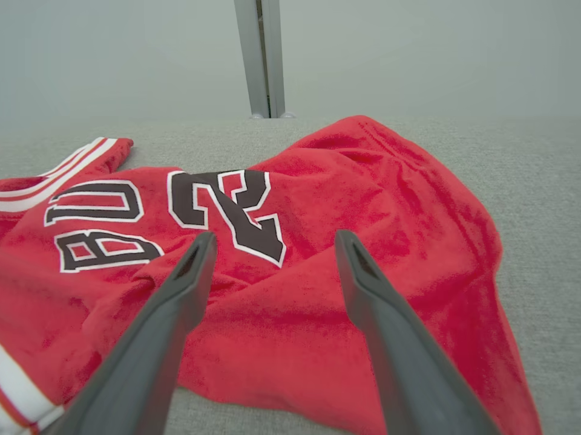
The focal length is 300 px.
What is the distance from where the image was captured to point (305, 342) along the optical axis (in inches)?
5.45

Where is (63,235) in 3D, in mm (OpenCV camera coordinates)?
(-130, 10, 159)

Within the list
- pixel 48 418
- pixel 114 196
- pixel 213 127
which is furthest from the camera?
pixel 213 127

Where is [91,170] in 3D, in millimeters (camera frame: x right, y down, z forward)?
(-160, -38, 226)

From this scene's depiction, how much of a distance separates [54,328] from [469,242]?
0.710 feet

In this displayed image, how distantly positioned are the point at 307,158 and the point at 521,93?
579mm

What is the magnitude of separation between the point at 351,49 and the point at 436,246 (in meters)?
0.491

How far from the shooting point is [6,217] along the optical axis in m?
0.183

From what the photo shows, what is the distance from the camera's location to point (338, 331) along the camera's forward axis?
0.466ft

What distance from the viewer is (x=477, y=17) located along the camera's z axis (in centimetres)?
49.1

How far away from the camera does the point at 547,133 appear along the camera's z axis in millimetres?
296

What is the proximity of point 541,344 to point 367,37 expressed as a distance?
21.00 inches

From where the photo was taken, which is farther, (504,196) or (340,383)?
(504,196)

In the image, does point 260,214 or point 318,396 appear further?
point 260,214

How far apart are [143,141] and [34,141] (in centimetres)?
16.3

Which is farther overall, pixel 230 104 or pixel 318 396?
pixel 230 104

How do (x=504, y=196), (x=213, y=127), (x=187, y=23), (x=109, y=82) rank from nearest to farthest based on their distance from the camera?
(x=504, y=196) → (x=213, y=127) → (x=187, y=23) → (x=109, y=82)

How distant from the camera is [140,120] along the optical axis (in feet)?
2.234

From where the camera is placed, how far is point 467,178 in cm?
23.7

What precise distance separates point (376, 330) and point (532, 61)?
2.189ft

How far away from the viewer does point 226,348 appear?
5.31 inches

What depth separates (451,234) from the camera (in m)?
0.174

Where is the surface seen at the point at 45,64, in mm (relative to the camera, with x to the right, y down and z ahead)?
(-551, -347, 605)
